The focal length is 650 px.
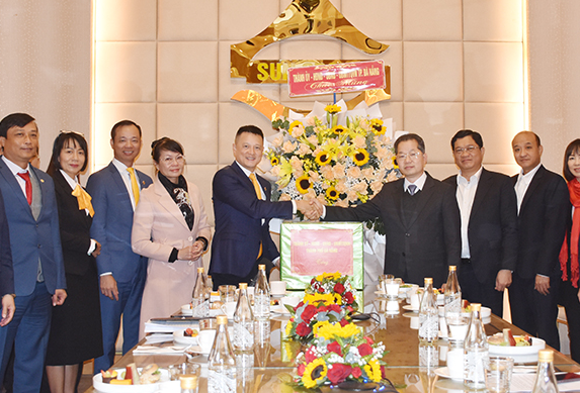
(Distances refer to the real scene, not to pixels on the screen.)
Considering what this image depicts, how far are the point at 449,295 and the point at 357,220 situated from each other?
43.1 inches

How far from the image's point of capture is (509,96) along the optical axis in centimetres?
531

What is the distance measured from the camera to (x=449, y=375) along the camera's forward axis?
1.69 meters

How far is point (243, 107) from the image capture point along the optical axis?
5.44 meters

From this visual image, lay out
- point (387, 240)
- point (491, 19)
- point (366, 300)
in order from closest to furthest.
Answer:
1. point (366, 300)
2. point (387, 240)
3. point (491, 19)

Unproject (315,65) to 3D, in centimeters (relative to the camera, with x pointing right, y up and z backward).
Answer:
(21, 110, -540)

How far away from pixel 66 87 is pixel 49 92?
144 millimetres

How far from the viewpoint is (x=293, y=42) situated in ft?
17.9

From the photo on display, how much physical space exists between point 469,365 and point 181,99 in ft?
14.1

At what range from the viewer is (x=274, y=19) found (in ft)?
17.9

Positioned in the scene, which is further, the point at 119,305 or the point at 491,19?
the point at 491,19

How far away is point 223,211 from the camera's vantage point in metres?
4.01

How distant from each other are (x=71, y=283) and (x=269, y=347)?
1.96m

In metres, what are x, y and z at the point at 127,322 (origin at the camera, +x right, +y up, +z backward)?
(-1.00, -0.78, -4.10)

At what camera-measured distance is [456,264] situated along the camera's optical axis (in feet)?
12.2

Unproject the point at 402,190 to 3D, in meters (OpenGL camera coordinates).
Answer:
(0.67, 0.04, -3.83)

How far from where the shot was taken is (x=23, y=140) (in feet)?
11.2

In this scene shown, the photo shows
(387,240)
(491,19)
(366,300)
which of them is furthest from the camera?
(491,19)

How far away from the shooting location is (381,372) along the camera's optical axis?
1.56 m

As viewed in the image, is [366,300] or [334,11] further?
[334,11]

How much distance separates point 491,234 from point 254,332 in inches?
85.8

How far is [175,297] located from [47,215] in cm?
88

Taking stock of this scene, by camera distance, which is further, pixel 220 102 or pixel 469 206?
pixel 220 102
